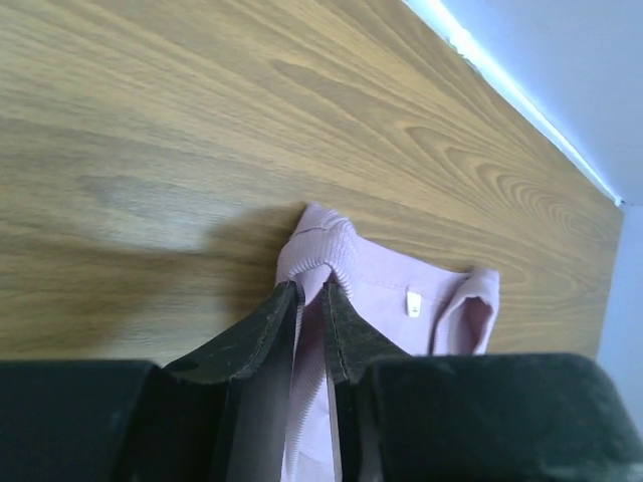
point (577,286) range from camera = 51.1 cm
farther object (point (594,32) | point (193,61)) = point (594,32)
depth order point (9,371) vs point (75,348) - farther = point (75,348)
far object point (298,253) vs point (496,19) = point (496,19)
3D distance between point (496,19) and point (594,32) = 6.1 cm
